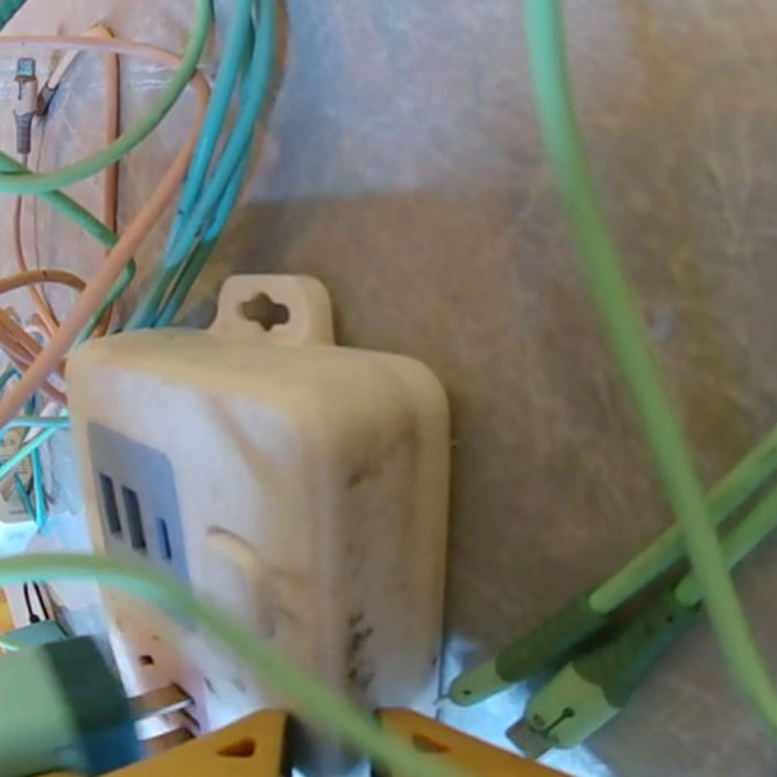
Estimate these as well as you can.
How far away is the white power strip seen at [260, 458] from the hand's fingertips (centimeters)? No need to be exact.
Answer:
4
